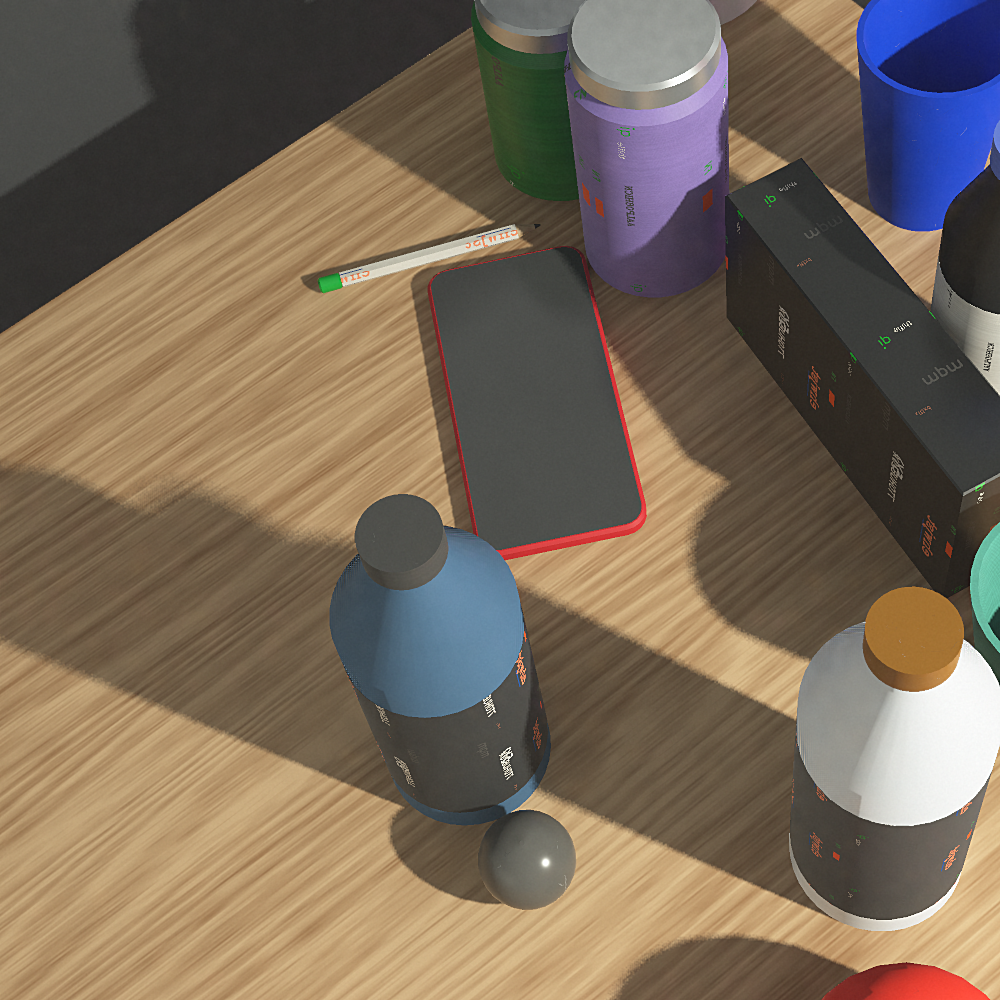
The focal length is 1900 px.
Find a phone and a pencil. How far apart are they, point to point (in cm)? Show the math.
Phone: pixel (535, 403), depth ≈ 86.7 cm
Pencil: pixel (423, 257), depth ≈ 91.8 cm
Difference in the image plane ≈ 9.1 cm
Depth difference = 91.8 − 86.7 = 5.1 cm
Total distance = √(difference in the image plane² + depth difference²) = √(9.1² + 5.1²) = 10.4 cm
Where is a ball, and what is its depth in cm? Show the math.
Location: (527, 859)
Opposite edges: (527, 810), (527, 909)
Size in the image = 909 − 810 = 99 px
True size ≈ 3.8 cm
Distance = focal length × true size / size in the image = 1900 × 3.8 / 99 = 72.9 cm
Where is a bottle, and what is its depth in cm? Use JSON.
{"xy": [891, 762], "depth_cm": 61.1}
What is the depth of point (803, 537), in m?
0.827
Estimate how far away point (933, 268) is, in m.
0.890
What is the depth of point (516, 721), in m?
0.720
